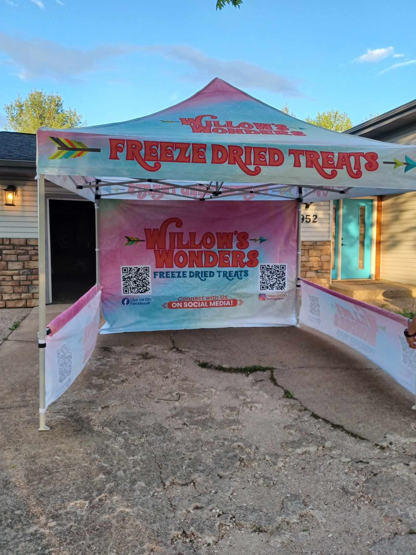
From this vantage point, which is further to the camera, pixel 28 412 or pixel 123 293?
pixel 123 293

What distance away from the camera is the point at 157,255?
5.86m

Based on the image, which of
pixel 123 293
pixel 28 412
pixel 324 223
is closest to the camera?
pixel 28 412

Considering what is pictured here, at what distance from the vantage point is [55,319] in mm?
3215

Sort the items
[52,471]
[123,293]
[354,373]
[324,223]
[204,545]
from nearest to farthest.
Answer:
[204,545]
[52,471]
[354,373]
[123,293]
[324,223]

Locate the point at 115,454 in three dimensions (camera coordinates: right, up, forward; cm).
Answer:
(-67, -129, 289)

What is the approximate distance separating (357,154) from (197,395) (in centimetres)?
270

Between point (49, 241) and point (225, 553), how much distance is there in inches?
302

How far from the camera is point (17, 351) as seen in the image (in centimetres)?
531

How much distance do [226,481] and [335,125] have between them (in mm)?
42172

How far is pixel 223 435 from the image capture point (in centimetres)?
318

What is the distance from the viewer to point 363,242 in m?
10.8

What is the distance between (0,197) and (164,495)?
7.45 meters

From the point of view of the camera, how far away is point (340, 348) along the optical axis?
5.48 metres

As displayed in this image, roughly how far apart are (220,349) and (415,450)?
288cm

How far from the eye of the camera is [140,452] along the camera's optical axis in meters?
2.92

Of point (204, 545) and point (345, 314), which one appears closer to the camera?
point (204, 545)

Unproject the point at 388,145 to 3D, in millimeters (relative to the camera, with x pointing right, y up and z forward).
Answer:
(1634, 1199, 3558)

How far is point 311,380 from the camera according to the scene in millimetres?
4335

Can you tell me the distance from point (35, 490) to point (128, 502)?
600 millimetres

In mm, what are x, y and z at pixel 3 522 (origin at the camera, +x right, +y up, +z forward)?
(-1123, -1346, 2184)

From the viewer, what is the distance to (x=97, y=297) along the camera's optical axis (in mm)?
5221
